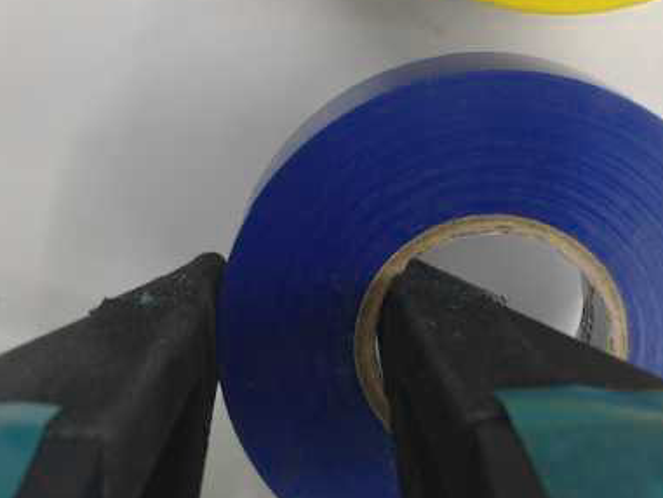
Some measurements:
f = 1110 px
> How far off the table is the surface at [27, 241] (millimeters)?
about 0 mm
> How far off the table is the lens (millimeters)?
about 182 mm
